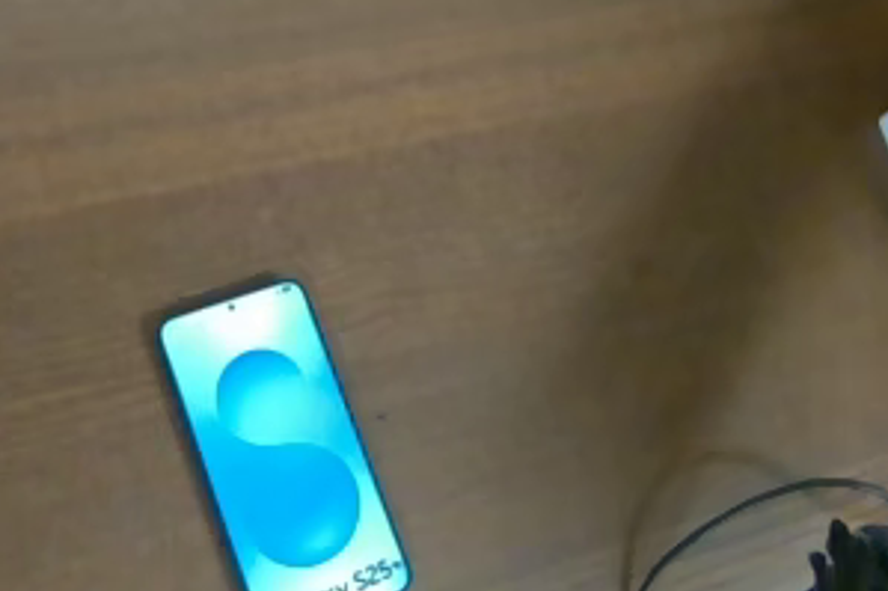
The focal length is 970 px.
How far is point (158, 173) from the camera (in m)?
0.483
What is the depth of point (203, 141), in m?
0.496
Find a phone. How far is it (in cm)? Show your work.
Position in the image: (322, 568)
Opposite edges: (210, 488), (358, 432)
Size in the image = √((358 - 210)² + (488 - 432)²) = 158 px
Physical size ≈ 7.3 cm
Depth = focal length × physical size / size in the image = 970 × 7.3 / 158 = 44.8 cm
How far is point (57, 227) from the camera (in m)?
0.459
